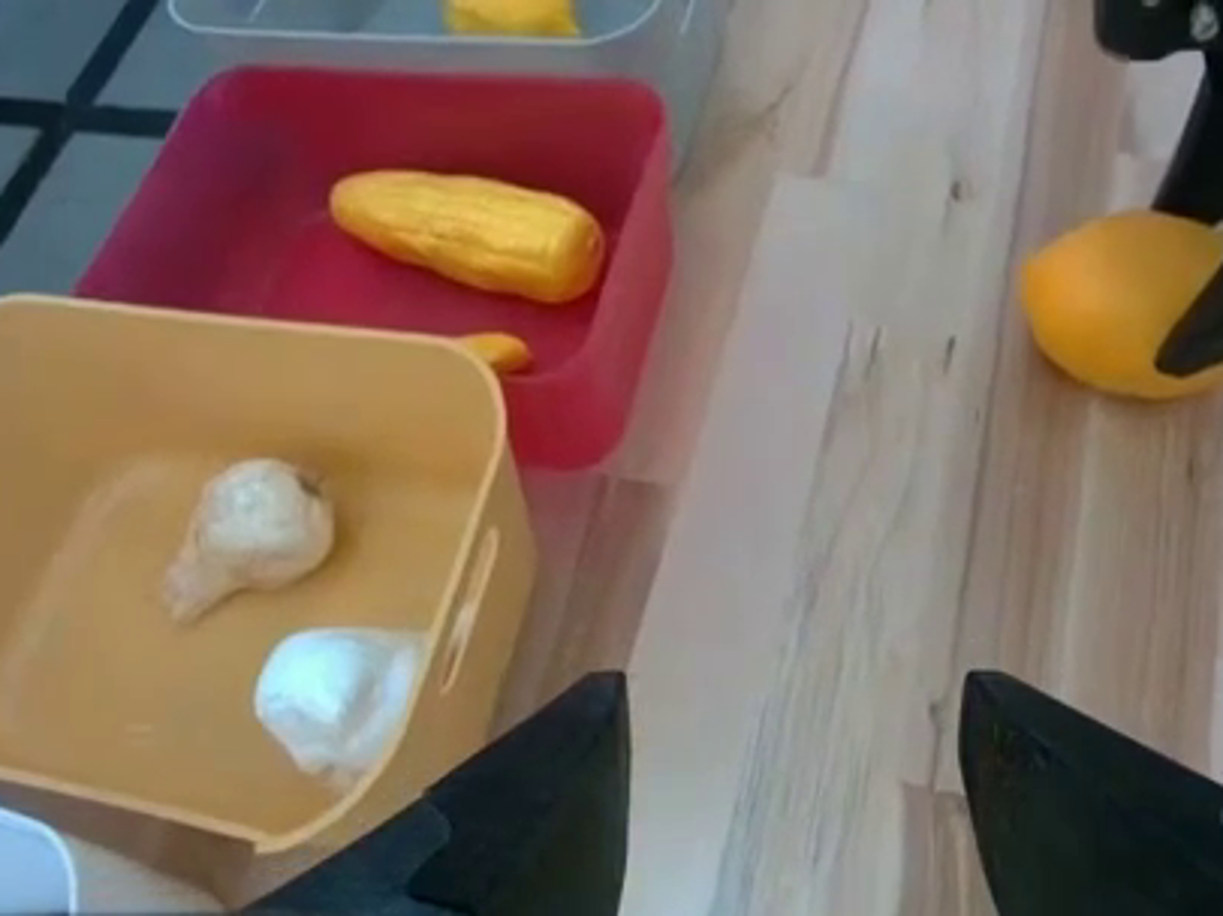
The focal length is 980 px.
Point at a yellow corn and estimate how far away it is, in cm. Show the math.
Position in the image: (504, 239)
Edges: (454, 279), (479, 180)
Size in pixels = sqrt((479 - 454)**2 + (279 - 180)**2) = 102 px
Physical size ~ 3.7 cm
Depth = focal length * physical size / size in pixels = 980 * 3.7 / 102 = 35.5 cm
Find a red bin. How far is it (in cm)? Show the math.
Position in the image: (224, 242)
Edges: (178, 120), (660, 303)
Size in pixels = sqrt((660 - 178)**2 + (303 - 120)**2) = 516 px
Physical size ~ 19.3 cm
Depth = focal length * physical size / size in pixels = 980 * 19.3 / 516 = 36.7 cm
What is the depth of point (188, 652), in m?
0.332
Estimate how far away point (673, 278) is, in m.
0.381
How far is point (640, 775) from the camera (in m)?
0.298
